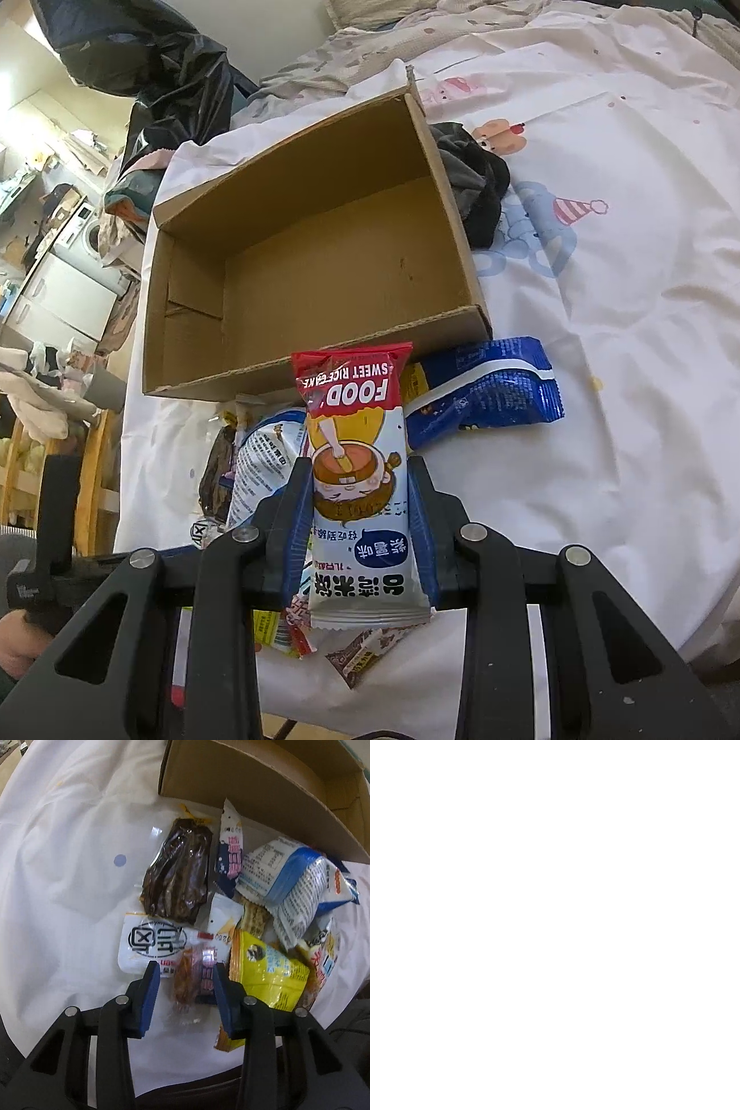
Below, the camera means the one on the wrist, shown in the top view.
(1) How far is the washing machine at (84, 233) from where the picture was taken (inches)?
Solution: It's roughly 76.6 inches from the lens.
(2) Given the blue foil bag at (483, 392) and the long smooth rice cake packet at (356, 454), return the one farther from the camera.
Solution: The blue foil bag is deeper.
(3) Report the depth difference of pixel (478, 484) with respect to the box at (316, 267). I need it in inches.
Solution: Around -5.0 inches, I think.
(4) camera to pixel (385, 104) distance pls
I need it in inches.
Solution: It's roughly 8.1 inches from the lens.
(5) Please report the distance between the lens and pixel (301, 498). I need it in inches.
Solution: Pixel (301, 498) sits about 3.6 inches away.
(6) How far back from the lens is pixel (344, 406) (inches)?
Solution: The camera is 4.5 inches from pixel (344, 406).
